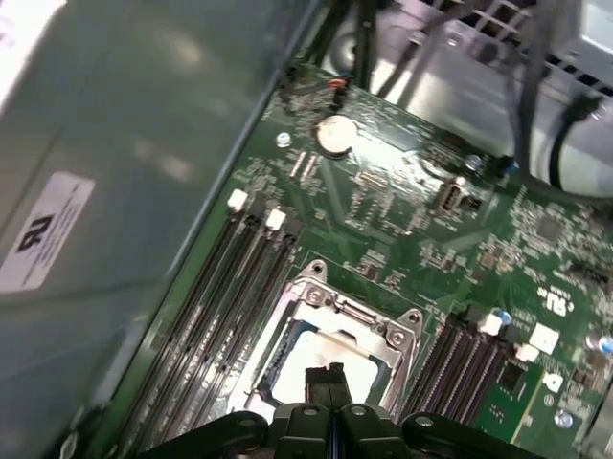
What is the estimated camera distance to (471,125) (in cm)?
21.6

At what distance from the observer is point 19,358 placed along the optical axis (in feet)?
0.336

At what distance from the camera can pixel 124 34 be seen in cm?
7.8

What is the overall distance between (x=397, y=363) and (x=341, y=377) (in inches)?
2.41

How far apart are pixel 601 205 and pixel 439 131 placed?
0.090 meters

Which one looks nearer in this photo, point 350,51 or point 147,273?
point 147,273

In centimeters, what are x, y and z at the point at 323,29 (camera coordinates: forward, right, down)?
(21.9, 1.1, -11.8)

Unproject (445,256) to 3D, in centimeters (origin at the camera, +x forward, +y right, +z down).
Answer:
(19.8, 7.4, 1.2)

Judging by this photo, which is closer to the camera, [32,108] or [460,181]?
[32,108]

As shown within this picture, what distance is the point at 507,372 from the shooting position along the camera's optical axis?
0.182 m

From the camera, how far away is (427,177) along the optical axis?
7.88 inches

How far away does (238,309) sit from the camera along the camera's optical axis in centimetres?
19.3

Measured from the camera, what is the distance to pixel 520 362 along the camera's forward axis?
7.02 inches

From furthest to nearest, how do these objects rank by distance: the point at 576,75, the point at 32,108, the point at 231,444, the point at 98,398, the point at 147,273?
1. the point at 576,75
2. the point at 98,398
3. the point at 147,273
4. the point at 231,444
5. the point at 32,108

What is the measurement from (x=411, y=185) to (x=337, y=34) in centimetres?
10.0

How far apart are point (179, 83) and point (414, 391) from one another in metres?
0.174

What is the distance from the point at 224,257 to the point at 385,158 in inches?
3.87

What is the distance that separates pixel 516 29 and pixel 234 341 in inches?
8.70

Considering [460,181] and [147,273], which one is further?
[460,181]

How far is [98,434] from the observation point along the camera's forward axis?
189mm

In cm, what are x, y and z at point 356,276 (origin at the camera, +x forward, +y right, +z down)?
(19.7, 2.7, 2.2)

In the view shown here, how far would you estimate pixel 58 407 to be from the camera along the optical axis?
14.8 cm

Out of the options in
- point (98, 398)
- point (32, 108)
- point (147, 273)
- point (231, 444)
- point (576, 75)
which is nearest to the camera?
point (32, 108)
